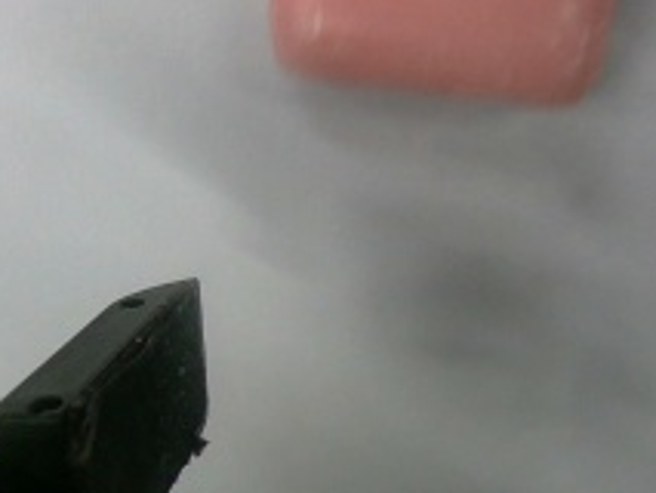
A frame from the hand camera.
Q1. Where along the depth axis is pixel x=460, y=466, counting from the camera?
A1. 15.2 centimetres

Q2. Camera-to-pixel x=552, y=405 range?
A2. 14.6 centimetres

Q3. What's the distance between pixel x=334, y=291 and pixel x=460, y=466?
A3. 5.2 centimetres

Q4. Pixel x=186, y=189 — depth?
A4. 14.2 centimetres

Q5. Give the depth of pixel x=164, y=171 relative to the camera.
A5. 14.2 centimetres

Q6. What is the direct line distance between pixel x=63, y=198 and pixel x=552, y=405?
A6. 11.5 centimetres

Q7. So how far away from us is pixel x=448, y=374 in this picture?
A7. 14.6 centimetres

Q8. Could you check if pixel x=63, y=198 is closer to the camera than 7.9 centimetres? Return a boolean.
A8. false

